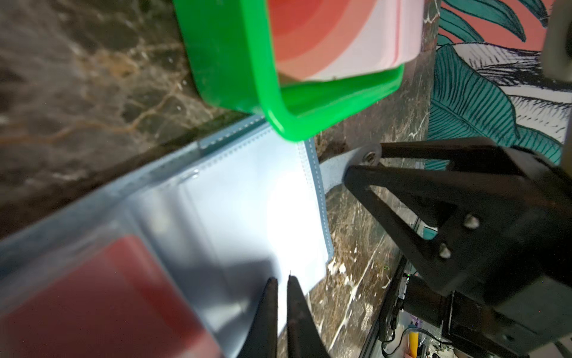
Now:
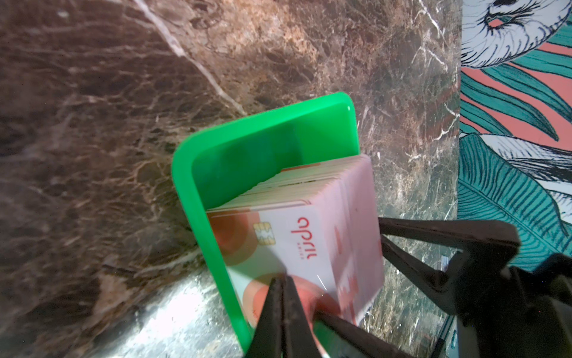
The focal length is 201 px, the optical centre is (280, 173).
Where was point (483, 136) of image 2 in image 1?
[456, 46]
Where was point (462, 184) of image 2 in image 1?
[432, 102]
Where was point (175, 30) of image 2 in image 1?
out of view
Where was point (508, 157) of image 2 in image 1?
[478, 66]
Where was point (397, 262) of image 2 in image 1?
moved
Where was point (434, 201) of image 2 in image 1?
[417, 96]
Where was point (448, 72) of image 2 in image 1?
out of view
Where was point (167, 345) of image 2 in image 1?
out of view
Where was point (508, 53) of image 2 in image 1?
out of view
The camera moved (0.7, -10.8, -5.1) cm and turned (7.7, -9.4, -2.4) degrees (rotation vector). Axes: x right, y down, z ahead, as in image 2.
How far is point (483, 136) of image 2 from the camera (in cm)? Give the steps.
In image 1: (456, 46)
Lens distortion: small, but non-square pixels can throw off triangulation
Depth by eye: about 45.4 cm
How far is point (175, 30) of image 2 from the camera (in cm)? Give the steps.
In image 1: out of view, so can't triangulate
Depth by eye: about 9.2 cm
